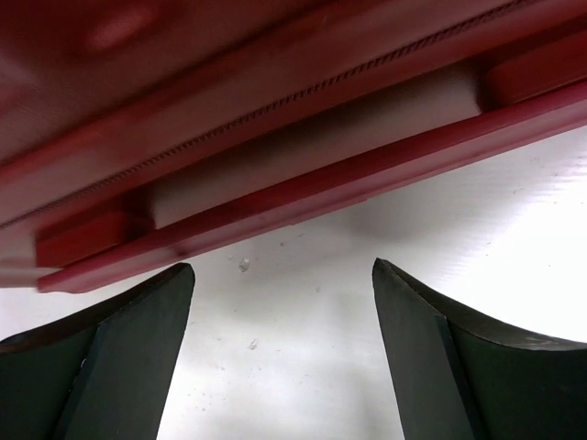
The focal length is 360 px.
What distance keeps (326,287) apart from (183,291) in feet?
0.284

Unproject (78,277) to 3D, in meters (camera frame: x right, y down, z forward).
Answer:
(-0.080, 0.020, 0.132)

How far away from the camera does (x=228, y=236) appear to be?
0.429ft

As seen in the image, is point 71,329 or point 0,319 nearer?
point 71,329

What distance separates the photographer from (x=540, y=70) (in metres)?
0.105

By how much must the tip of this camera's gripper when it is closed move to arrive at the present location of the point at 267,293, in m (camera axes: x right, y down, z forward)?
(-0.011, 0.022, 0.059)

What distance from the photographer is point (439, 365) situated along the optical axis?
0.082 metres

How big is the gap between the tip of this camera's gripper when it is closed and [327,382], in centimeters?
8.0

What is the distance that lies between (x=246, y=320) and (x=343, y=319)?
0.186 ft

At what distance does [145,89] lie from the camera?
80 millimetres

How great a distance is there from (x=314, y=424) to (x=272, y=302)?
0.221 feet

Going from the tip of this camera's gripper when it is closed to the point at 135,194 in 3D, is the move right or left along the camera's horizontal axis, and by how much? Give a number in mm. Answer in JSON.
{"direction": "left", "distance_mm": 47}

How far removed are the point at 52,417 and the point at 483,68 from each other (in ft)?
0.451

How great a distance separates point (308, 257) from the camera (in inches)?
8.07

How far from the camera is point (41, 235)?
12.5cm

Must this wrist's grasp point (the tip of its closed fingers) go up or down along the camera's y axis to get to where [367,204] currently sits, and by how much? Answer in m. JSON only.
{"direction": "up", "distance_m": 0.029}

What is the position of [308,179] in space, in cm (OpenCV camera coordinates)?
(0.4, -1.4, 11.7)

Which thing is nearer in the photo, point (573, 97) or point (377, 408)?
point (573, 97)

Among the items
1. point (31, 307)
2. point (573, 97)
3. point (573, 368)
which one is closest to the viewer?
point (573, 368)

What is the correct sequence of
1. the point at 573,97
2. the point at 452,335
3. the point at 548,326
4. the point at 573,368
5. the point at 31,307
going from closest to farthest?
the point at 573,368 < the point at 452,335 < the point at 573,97 < the point at 548,326 < the point at 31,307

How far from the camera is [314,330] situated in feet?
0.646

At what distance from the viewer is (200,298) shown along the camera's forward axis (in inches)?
8.67

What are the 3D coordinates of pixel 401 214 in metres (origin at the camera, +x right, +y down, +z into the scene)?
(0.057, -0.004, 0.194)

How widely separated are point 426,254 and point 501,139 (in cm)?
8.4

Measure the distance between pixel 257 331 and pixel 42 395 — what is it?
0.490 ft

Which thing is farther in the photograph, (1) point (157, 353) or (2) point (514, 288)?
(2) point (514, 288)

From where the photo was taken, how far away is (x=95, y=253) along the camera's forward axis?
12.8 cm
